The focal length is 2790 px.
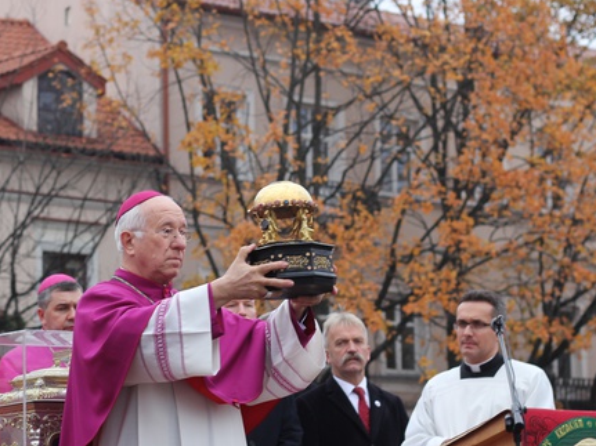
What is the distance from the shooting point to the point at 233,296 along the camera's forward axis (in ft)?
32.0

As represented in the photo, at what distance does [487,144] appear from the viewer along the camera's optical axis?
127 feet

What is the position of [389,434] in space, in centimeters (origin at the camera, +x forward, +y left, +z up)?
(1610, -53, -122)

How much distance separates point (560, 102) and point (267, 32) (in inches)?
232

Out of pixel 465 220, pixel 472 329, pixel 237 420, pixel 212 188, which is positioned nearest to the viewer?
pixel 237 420

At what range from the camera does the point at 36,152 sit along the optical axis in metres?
42.4

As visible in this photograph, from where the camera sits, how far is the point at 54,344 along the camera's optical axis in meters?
11.5

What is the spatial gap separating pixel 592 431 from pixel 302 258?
3.31m

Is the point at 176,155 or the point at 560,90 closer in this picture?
the point at 560,90

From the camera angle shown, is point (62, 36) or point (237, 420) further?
point (62, 36)

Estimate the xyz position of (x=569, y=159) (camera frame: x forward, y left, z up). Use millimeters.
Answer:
(38992, -3770, 885)

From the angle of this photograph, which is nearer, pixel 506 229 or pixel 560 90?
pixel 560 90

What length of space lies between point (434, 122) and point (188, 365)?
31.0m

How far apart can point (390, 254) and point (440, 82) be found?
6111mm

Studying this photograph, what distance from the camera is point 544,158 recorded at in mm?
39220

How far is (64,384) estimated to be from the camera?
11132mm

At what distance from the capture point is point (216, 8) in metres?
44.2

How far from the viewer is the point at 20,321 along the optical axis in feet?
118

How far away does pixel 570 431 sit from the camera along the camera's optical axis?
12.6 meters

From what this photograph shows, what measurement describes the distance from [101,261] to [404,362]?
8.14 meters

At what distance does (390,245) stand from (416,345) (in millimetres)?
10745

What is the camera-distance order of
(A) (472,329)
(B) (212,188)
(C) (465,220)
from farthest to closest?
(B) (212,188) > (C) (465,220) > (A) (472,329)

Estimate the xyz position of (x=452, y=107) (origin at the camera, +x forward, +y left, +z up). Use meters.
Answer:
(40.79, -2.26, 1.69)
